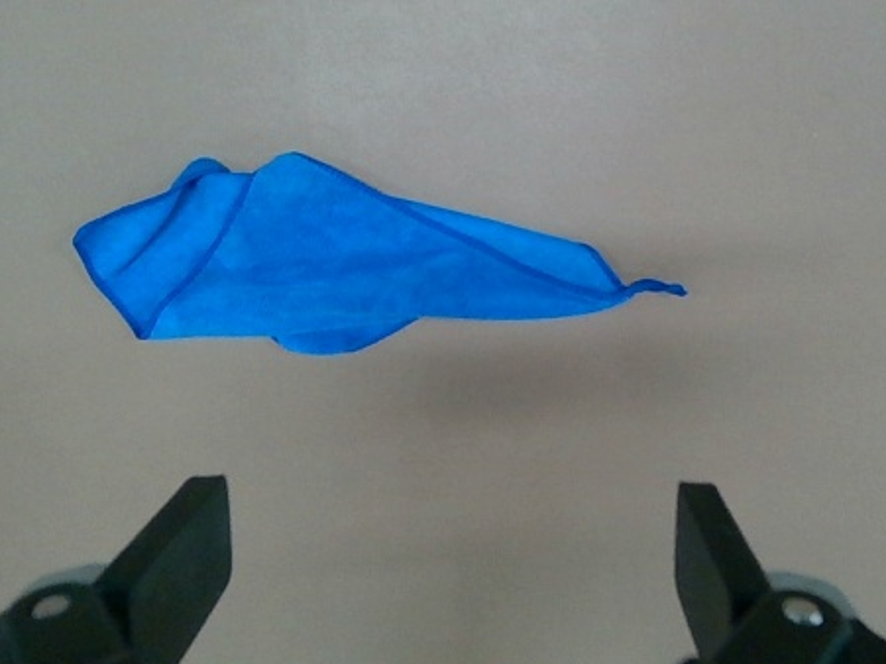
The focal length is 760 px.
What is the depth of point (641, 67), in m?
0.534
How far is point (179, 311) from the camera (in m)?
0.536
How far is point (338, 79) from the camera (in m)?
0.533
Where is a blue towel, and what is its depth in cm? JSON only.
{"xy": [289, 252], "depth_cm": 53.7}
